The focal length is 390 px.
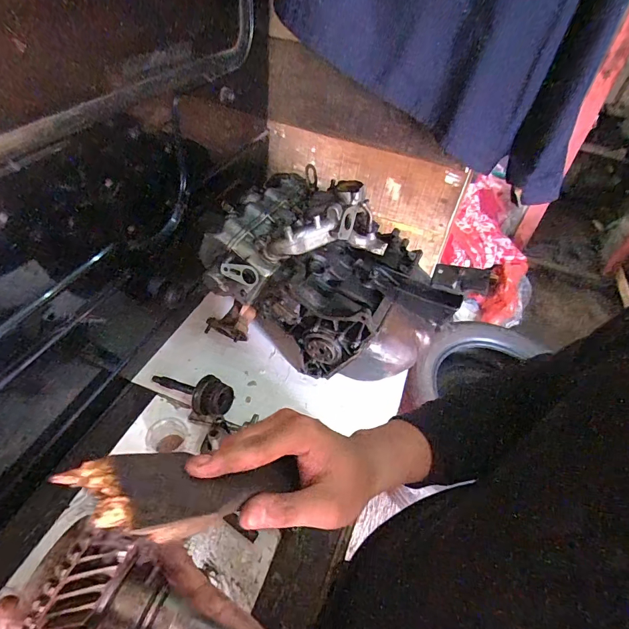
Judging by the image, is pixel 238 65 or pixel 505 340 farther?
pixel 505 340

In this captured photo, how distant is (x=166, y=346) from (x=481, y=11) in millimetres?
844

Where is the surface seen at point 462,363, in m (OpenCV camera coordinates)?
(0.505, 0.168, 1.338)

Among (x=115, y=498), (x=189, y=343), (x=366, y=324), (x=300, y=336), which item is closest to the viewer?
(x=115, y=498)

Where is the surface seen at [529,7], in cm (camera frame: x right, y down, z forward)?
(32.1, -45.9, 58.4)

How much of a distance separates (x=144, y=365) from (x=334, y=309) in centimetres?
44.2

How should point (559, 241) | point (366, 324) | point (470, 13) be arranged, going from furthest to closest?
point (559, 241) → point (366, 324) → point (470, 13)

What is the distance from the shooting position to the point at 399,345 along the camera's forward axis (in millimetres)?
798

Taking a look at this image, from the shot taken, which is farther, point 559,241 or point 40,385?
point 559,241

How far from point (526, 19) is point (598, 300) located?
77.03 inches

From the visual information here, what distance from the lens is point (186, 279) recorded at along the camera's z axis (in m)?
0.87

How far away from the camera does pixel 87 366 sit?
0.79 meters

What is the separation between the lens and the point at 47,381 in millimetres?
740

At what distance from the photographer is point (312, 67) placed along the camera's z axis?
0.85 metres

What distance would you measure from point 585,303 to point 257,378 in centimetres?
198.0

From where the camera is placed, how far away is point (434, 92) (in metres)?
0.78

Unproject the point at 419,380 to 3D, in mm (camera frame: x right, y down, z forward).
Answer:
(314, 197, 1166)

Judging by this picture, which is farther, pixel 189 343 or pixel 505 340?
pixel 505 340

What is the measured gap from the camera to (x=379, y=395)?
2.853 feet

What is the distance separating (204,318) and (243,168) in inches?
15.21

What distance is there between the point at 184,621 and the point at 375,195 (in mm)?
974

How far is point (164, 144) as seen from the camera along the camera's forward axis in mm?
689

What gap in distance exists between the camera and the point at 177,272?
852mm
